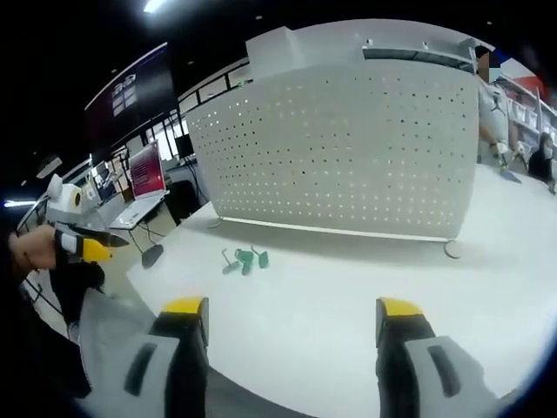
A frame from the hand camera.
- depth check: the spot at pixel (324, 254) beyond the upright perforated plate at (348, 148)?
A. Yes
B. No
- A
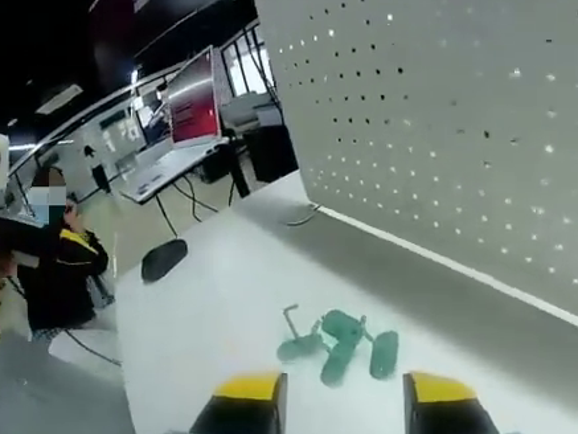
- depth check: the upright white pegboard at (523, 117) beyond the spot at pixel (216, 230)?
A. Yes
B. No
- B
